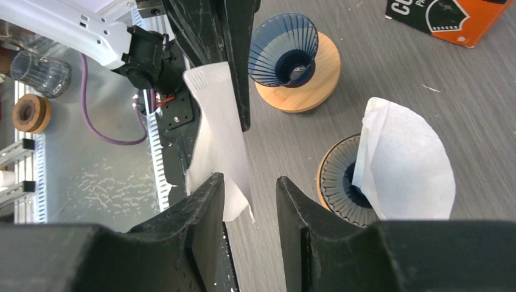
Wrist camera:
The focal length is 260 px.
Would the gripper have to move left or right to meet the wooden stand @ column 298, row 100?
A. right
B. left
A.
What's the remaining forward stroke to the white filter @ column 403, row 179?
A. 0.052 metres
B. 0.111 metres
A.
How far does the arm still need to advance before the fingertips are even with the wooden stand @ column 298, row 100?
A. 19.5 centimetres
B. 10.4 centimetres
A.
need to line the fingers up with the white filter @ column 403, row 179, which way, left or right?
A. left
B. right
B.
